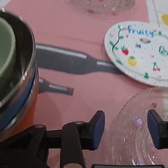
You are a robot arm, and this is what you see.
Could you figure out which of the spot at pixel (162,115) and the spot at pixel (158,38) is farther away? Reply in plain English. Answer: The spot at pixel (158,38) is further.
What's the camera's distance to the spot at pixel (96,73)? Reply in plain English. Answer: It's about 23.2cm away.
From this vantage point, how far off is the spot at pixel (91,114)? Reply in plain English. Answer: I'd estimate 19.5cm.
Okay, the spot at pixel (99,24) versus the spot at pixel (108,57): which one's closer to the camera? Reply in plain English. Answer: the spot at pixel (108,57)
